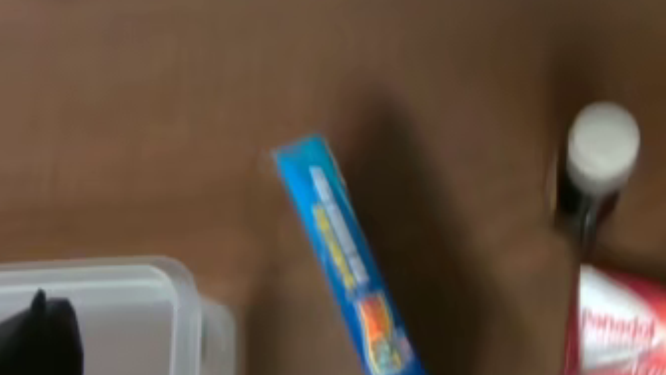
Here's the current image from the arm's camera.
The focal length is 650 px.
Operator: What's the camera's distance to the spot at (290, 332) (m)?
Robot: 0.394 m.
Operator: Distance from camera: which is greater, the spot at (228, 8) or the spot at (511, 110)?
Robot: The spot at (228, 8).
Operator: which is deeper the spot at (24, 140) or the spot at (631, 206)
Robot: The spot at (24, 140).
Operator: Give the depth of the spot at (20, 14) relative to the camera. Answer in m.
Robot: 0.504 m.
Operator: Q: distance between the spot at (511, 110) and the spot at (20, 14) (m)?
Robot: 0.373 m.
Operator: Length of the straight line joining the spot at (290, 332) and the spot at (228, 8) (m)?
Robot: 0.233 m.
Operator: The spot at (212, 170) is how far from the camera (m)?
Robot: 0.435 m.
